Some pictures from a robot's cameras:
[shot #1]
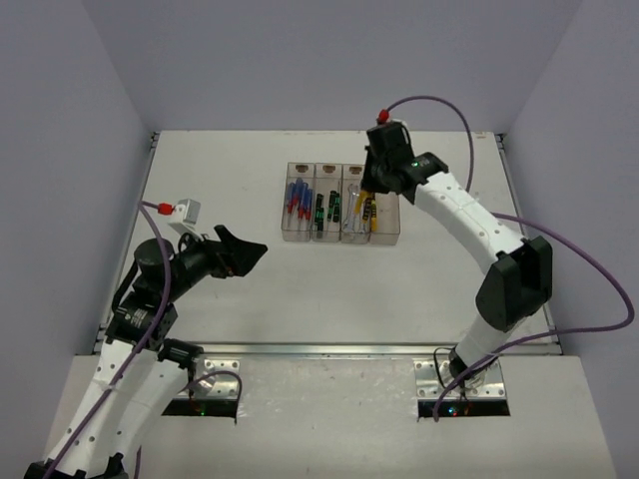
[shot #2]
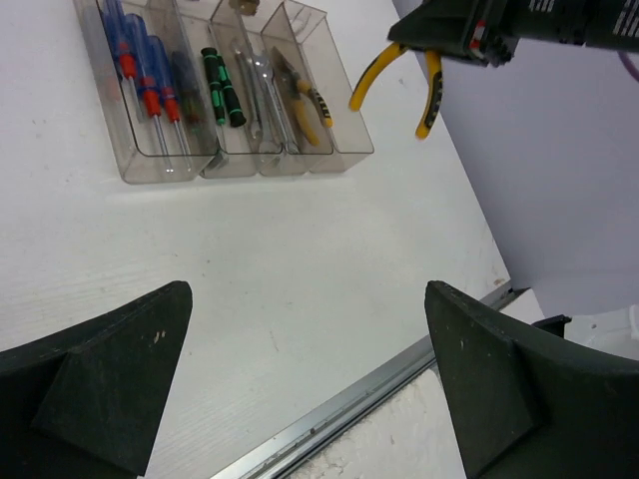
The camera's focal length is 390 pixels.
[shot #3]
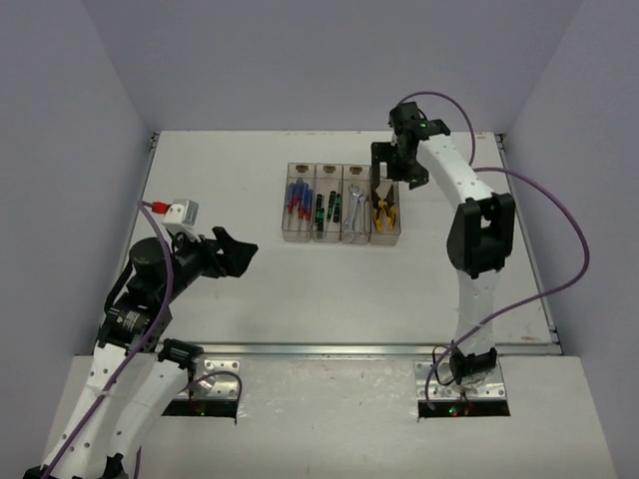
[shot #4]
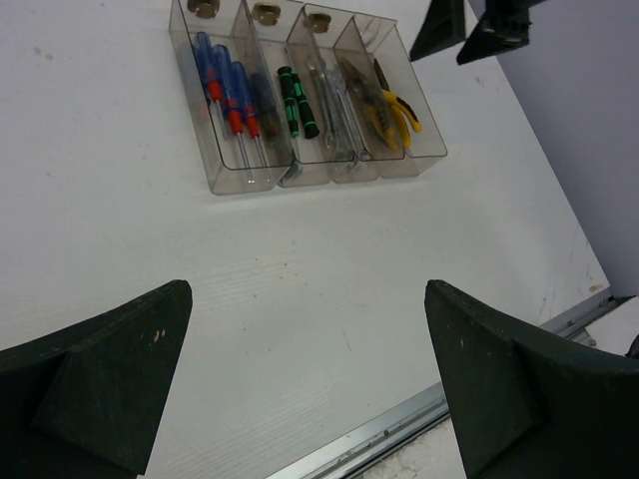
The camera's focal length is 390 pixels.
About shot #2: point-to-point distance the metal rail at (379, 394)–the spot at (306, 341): 12.3 centimeters
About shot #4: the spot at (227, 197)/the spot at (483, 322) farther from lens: the spot at (227, 197)
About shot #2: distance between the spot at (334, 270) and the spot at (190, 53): 29.0 centimeters
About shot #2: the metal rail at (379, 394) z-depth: 47.7 centimeters
